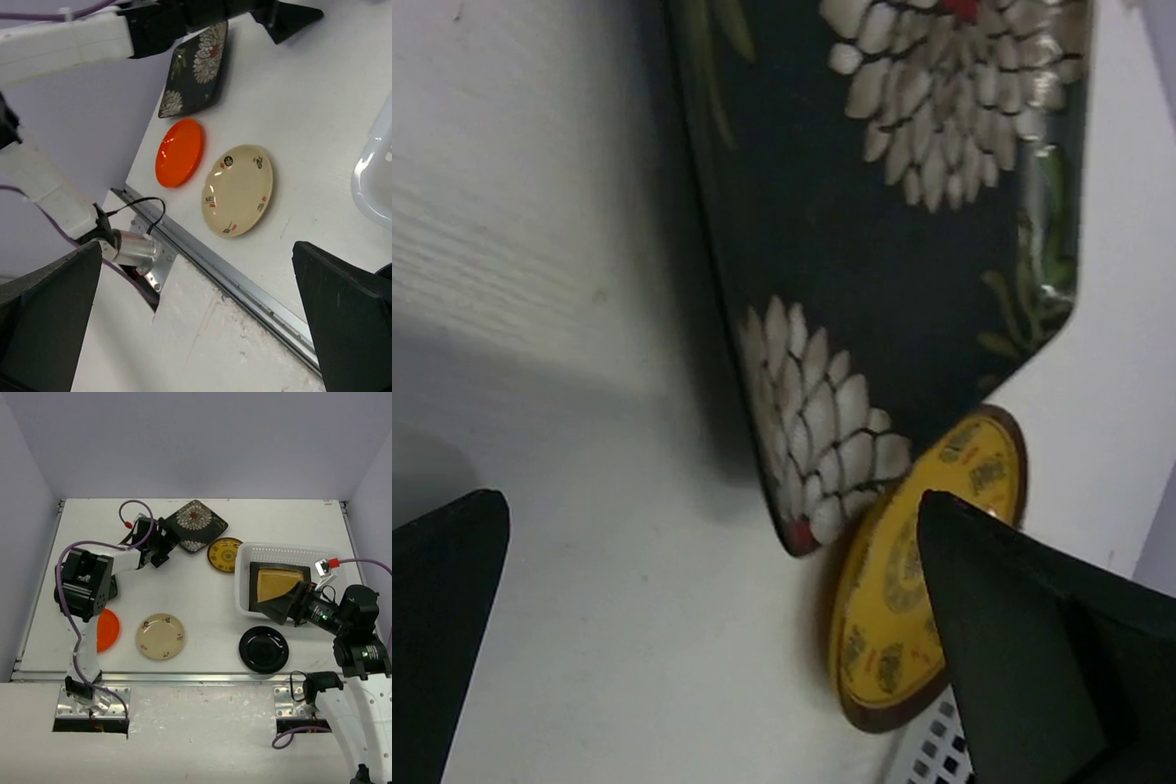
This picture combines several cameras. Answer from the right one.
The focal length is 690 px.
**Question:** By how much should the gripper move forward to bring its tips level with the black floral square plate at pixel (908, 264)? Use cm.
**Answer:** 9.9 cm

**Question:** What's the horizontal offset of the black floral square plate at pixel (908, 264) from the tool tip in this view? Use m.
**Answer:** 0.061 m right

